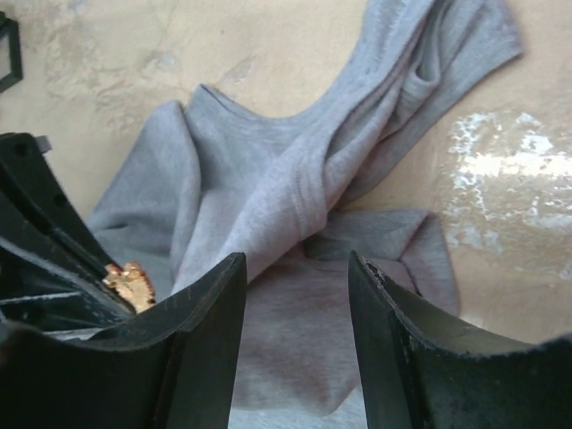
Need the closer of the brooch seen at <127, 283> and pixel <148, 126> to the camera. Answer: the brooch seen at <127, 283>
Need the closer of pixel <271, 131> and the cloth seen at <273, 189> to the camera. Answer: the cloth seen at <273, 189>
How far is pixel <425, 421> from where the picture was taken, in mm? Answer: 63 millimeters
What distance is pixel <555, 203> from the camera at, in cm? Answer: 18.5 centimeters
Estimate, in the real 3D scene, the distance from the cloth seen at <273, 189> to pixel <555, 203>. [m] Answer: 0.140 meters
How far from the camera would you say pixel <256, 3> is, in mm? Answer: 278 millimeters
